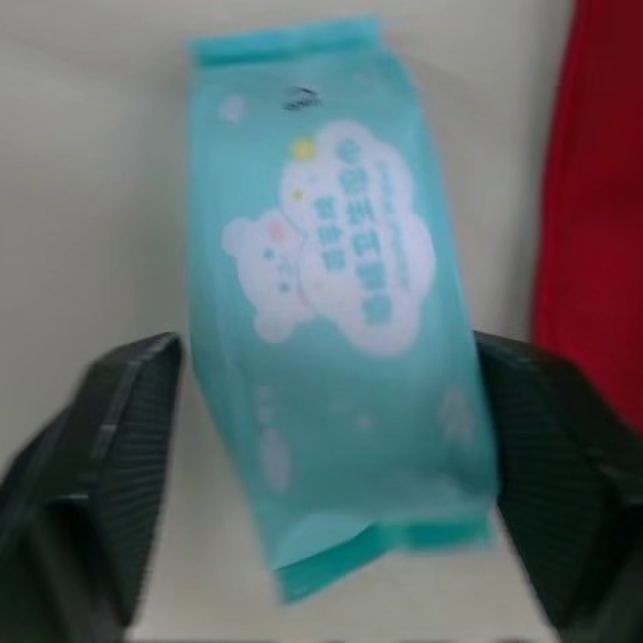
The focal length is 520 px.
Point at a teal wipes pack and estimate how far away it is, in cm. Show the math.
Pixel: (340, 403)
Edges: (190, 333), (460, 275)
Apparent size = √((460 - 190)² + (333 - 275)²) = 276 px
Real size ≈ 4.7 cm
Distance = focal length × real size / apparent size = 520 × 4.7 / 276 = 8.9 cm
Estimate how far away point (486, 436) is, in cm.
8.1
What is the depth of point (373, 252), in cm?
8.5
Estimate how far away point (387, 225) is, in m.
0.09
